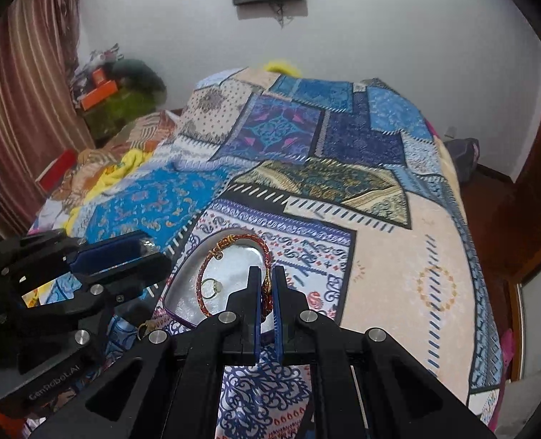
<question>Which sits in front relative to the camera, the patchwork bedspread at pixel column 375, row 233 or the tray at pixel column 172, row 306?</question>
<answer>the tray</answer>
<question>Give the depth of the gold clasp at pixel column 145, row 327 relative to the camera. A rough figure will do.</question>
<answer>about 17 cm</answer>
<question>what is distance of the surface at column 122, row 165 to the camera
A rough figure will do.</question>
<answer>about 53 cm</answer>
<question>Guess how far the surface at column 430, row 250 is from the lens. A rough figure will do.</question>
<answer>about 21 cm</answer>
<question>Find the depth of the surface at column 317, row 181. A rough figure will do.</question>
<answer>about 29 cm</answer>
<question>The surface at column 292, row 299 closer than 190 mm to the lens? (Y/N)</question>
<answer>Y</answer>
